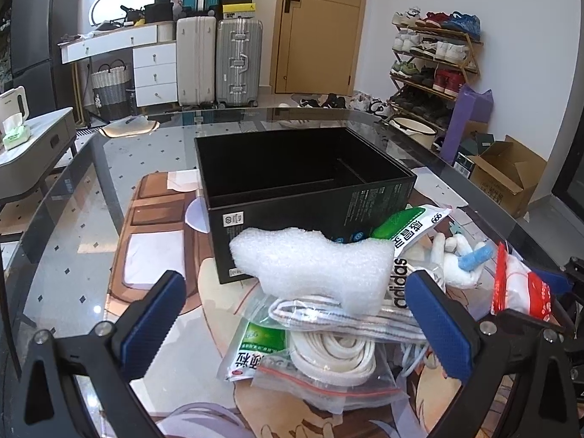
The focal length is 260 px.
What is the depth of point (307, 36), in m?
2.213
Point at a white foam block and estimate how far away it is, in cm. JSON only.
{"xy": [294, 263], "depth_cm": 12.8}
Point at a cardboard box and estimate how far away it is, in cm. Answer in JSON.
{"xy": [509, 171], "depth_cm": 105.1}
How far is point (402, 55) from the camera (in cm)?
179.2
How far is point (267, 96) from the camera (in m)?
2.365
